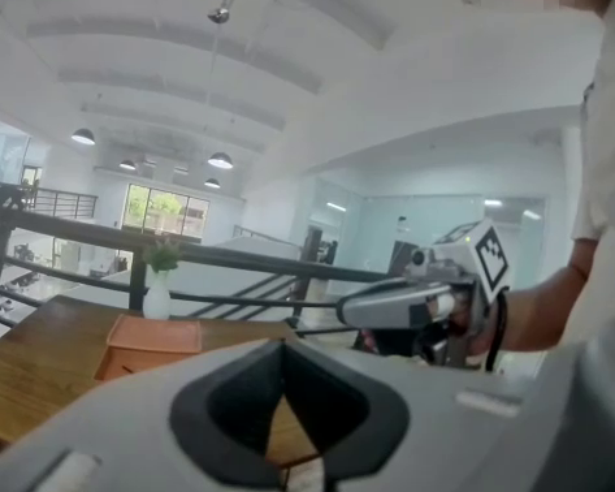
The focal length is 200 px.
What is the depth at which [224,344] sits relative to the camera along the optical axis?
23.22 inches

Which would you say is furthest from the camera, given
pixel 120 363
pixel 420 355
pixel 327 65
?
pixel 327 65

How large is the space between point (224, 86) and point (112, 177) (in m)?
4.661

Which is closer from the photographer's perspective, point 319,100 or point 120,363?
point 120,363

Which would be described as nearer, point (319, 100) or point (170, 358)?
point (170, 358)

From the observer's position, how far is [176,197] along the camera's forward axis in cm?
493.0

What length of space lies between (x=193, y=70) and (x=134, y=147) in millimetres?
3712

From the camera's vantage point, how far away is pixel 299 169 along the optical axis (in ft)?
10.160

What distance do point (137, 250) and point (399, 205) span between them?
4068 mm

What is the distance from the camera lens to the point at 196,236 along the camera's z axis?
5334mm

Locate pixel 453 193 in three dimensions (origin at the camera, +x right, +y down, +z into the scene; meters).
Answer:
(2.394, -0.836, 2.876)

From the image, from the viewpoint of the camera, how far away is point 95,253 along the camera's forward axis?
4.450 m

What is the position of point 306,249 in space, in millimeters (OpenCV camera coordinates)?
(-14, 44, 2657)

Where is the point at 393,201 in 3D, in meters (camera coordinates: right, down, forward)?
(1.737, -0.890, 3.857)

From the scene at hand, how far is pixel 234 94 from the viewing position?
3160 mm

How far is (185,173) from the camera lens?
4.925 meters

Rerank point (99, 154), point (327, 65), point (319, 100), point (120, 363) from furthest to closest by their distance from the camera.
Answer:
point (99, 154) → point (319, 100) → point (327, 65) → point (120, 363)

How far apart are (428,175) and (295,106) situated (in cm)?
281.8

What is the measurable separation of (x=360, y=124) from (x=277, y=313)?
2.561 m

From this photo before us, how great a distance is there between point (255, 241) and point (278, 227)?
1559 millimetres

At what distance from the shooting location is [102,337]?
0.356 m

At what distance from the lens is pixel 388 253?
3772mm
